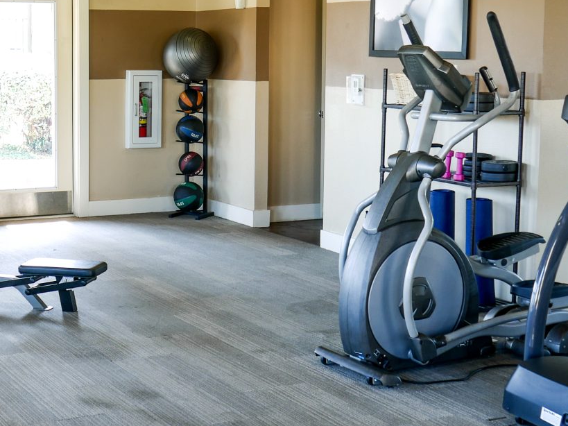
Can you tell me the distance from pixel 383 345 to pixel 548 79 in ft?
7.28

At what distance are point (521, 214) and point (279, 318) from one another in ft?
5.33

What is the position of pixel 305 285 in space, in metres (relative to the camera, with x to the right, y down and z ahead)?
(0.13, 0.47, 6.65)

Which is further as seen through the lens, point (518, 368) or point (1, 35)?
point (1, 35)

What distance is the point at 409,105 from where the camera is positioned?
16.1 feet

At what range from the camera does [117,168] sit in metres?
9.13

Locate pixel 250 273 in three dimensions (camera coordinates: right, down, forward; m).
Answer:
(-0.23, 0.41, 6.98)

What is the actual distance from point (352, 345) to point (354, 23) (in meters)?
3.27

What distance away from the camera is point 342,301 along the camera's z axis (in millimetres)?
4765

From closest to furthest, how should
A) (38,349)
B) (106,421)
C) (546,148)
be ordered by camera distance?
1. (106,421)
2. (38,349)
3. (546,148)

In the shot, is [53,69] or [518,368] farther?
[53,69]

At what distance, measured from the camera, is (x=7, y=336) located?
527 centimetres

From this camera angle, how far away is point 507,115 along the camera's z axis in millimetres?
6273

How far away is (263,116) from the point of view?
867 cm

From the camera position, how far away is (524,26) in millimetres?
6142

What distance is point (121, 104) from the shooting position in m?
9.06

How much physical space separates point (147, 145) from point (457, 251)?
15.7ft

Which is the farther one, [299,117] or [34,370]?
[299,117]

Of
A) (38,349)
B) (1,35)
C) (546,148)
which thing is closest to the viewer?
(38,349)

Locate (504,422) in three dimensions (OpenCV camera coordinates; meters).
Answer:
(0.89, 0.85, 4.33)

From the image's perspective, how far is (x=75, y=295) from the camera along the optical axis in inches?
244

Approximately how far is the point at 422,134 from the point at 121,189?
486 cm

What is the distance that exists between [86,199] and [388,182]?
4.90m
